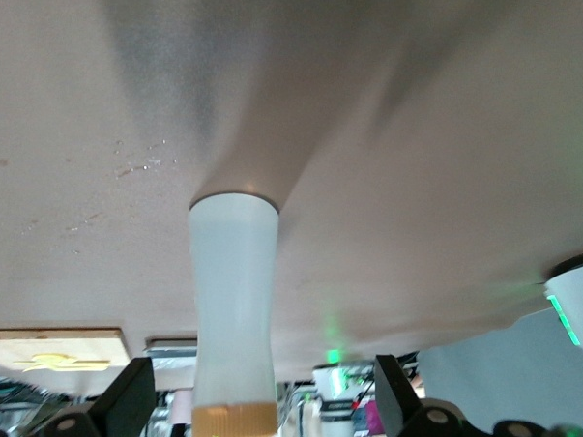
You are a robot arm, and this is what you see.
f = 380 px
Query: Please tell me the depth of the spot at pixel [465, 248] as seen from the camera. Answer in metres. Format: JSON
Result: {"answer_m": 0.408}
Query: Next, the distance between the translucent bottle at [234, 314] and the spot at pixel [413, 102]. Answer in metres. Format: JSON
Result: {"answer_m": 0.167}
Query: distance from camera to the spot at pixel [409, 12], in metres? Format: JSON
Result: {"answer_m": 0.157}
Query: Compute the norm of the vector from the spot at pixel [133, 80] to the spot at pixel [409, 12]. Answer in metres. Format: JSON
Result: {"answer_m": 0.128}
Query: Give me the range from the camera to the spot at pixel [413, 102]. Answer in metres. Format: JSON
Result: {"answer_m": 0.205}
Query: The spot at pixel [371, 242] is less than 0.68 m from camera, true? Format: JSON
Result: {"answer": true}
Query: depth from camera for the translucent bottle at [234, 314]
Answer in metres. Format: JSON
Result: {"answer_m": 0.241}
